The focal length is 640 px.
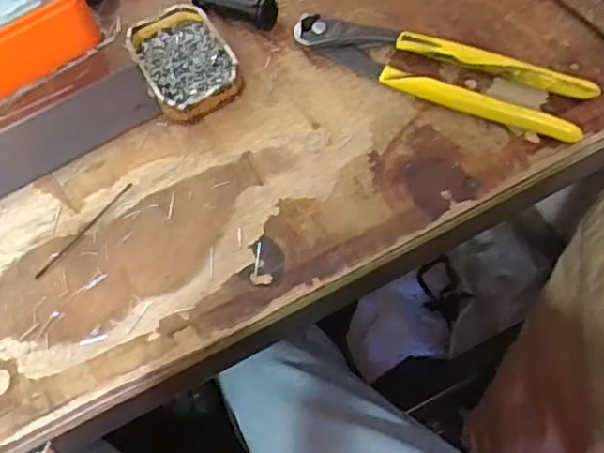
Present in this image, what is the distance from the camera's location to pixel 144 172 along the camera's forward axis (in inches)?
17.26

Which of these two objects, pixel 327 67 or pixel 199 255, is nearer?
pixel 199 255

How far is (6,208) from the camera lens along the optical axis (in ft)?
1.444

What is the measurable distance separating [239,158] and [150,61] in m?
0.102

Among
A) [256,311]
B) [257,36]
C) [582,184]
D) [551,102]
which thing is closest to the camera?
[256,311]

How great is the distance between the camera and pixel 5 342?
15.49 inches

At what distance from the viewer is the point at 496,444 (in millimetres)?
946

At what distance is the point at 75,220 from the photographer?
16.88 inches

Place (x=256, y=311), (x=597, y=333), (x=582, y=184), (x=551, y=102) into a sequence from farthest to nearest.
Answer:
(x=582, y=184) → (x=597, y=333) → (x=551, y=102) → (x=256, y=311)

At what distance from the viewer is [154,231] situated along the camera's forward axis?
1.367ft

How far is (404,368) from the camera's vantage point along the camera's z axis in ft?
3.754

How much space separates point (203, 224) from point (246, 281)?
0.051m

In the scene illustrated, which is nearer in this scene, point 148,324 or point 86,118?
point 148,324

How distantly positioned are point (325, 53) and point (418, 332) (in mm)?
776

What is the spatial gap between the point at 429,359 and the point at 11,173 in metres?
0.832

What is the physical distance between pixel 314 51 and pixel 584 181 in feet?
2.062

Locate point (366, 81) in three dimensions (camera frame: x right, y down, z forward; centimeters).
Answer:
(4.4, -10.0, 44.8)

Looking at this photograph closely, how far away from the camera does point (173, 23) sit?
1.575 feet

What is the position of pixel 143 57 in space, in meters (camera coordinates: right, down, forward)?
(-0.114, -0.121, 0.472)

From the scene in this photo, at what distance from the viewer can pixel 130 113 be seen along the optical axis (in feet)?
1.496

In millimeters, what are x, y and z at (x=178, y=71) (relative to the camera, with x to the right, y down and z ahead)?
(-87, -109, 463)

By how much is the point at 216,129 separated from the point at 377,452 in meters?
0.287
